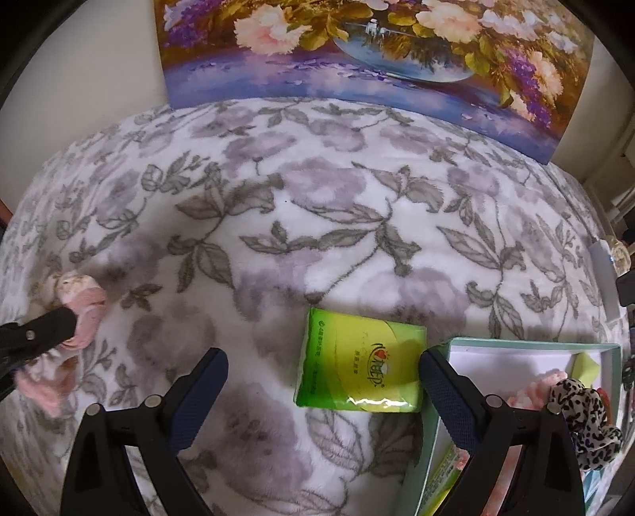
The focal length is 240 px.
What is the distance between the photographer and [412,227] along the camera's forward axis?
0.17m

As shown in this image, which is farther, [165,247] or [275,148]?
[275,148]

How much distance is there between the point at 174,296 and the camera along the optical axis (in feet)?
0.45

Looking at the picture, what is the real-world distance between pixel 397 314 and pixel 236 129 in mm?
230

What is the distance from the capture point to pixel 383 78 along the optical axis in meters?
0.21

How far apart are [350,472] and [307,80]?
363 millimetres

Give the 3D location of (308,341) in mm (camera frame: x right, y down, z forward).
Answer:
(-6, 28, 109)

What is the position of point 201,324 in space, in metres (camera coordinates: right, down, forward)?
(-0.072, 0.027, 0.132)

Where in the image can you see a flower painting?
[377, 51]

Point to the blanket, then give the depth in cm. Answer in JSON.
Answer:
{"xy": [278, 222], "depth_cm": 16.1}

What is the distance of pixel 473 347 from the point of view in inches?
4.58

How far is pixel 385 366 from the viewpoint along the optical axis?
0.349 feet

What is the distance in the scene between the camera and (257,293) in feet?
0.46

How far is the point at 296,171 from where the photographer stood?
165mm

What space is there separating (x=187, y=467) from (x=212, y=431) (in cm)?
3.5

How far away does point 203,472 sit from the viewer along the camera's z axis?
0.319 ft

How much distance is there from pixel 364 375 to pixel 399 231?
0.10 metres

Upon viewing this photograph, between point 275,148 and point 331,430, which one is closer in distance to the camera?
point 331,430

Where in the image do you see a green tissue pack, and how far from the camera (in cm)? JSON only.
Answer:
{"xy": [358, 363], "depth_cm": 10.6}

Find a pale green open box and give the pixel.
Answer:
[527, 346]

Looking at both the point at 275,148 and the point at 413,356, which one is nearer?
the point at 413,356
